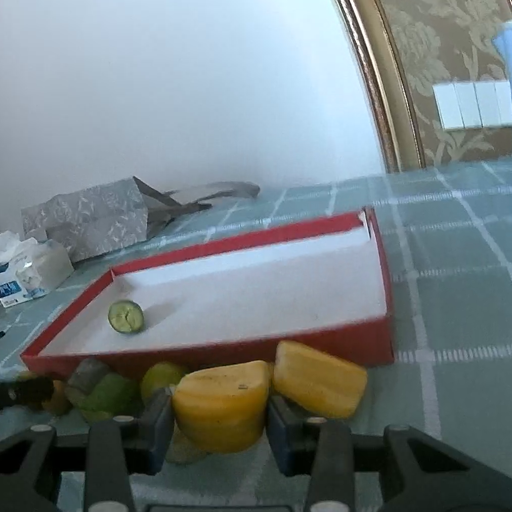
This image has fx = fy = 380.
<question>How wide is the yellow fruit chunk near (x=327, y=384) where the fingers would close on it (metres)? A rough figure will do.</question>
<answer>Around 0.03 m.</answer>
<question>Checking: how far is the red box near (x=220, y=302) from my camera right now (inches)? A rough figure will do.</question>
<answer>Around 14 in.</answer>
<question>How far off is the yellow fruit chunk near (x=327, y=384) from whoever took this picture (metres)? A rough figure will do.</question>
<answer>Around 0.18 m.</answer>
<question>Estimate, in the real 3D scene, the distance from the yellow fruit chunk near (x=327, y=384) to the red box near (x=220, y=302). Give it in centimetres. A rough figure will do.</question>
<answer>Around 19 cm.</answer>
